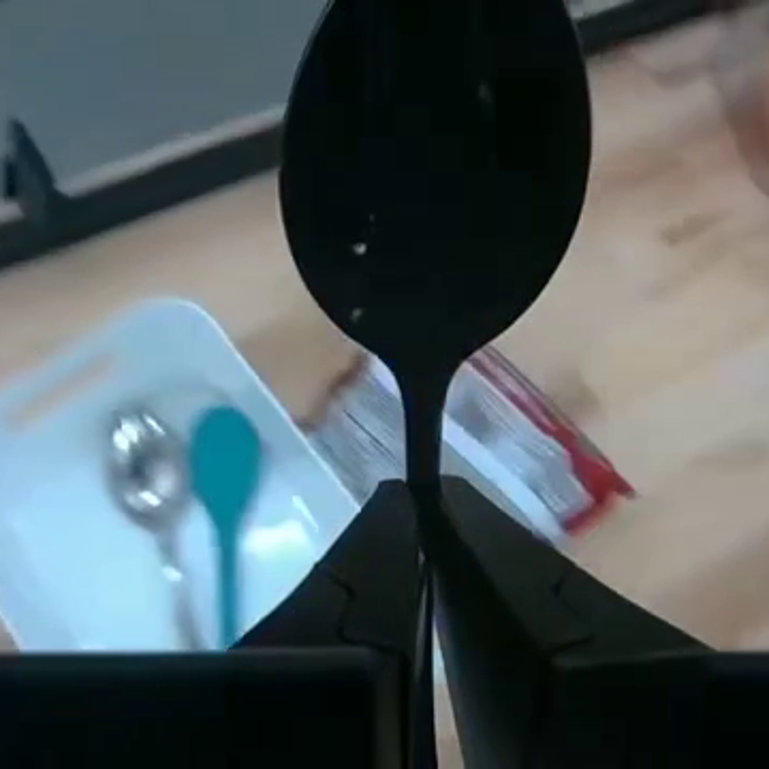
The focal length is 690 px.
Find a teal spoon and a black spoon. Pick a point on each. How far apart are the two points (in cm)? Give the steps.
Teal spoon: at (225, 447), depth ≈ 33.6 cm
Black spoon: at (434, 167), depth ≈ 9.3 cm
Gap across the image ≈ 9.6 cm
Depth gap = 33.6 − 9.3 = 24.3 cm
Total distance = √(gap across the image² + depth gap²) = √(9.6² + 24.3²) = 26.1 cm
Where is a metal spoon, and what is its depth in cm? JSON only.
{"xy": [150, 479], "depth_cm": 33.6}
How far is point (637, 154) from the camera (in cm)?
45.2
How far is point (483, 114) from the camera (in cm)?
9.1
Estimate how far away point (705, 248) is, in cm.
42.8
